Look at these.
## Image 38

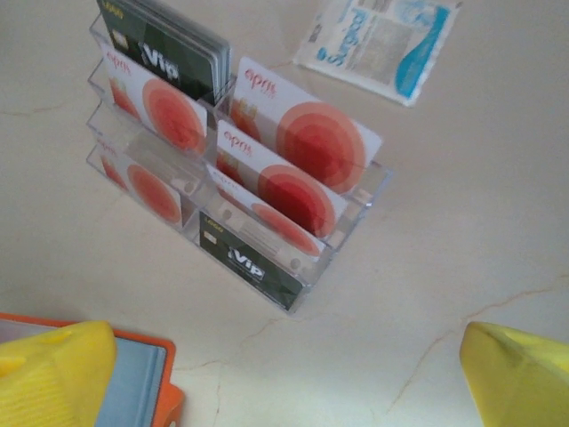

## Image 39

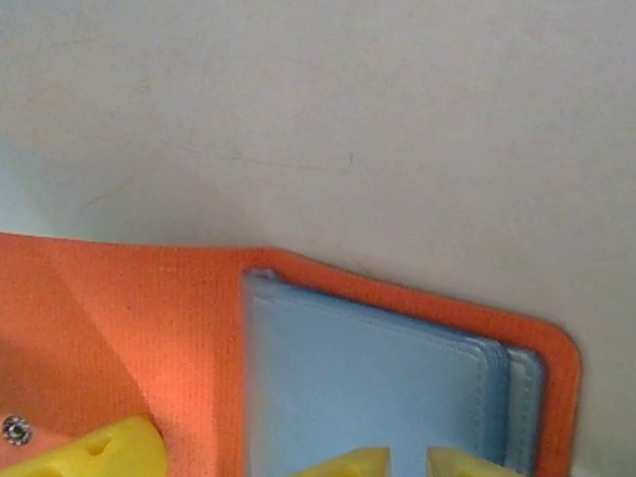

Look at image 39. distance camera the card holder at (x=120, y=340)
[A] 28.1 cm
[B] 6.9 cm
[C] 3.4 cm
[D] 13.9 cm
D
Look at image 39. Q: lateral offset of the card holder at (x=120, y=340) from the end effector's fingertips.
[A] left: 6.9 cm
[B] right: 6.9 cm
A
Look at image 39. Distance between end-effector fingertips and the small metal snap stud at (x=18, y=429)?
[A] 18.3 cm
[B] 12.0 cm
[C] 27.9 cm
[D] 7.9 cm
B
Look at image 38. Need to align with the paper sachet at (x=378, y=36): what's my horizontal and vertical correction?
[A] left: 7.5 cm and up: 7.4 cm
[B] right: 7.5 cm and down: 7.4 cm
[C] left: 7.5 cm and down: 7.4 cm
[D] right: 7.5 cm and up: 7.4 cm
D
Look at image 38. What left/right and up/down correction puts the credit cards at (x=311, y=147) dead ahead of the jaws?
Right: 1.3 cm and up: 2.0 cm
